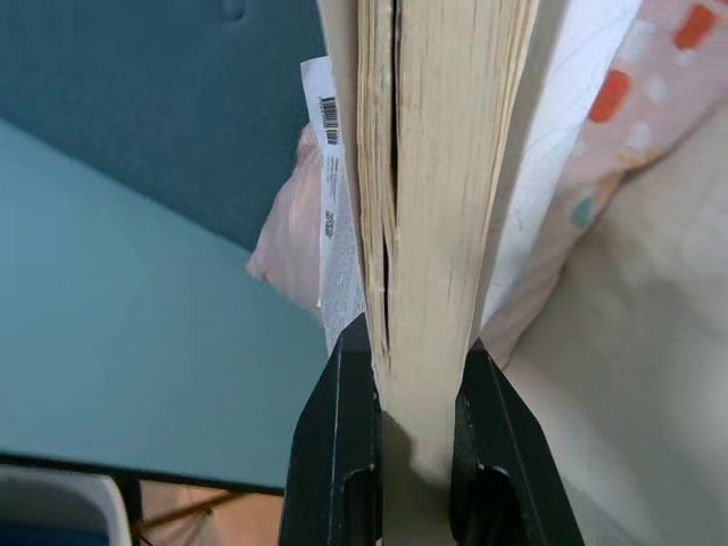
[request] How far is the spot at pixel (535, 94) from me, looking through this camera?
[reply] About 6.6 centimeters from the camera.
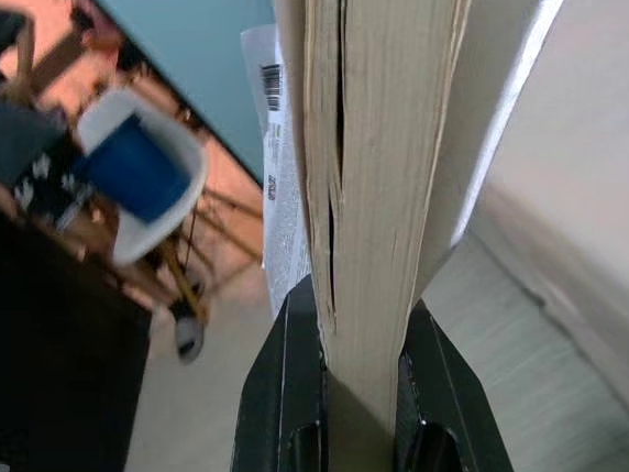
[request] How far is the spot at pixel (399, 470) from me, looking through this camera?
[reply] About 7.4 centimeters from the camera.
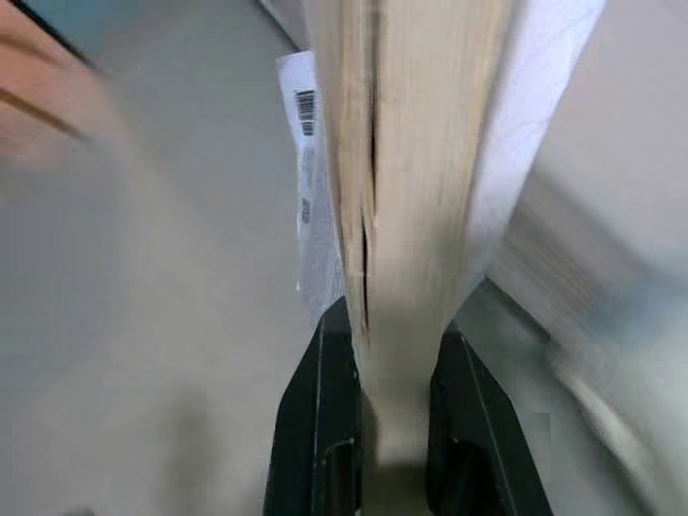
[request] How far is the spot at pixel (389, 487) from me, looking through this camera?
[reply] About 7.6 centimeters from the camera.
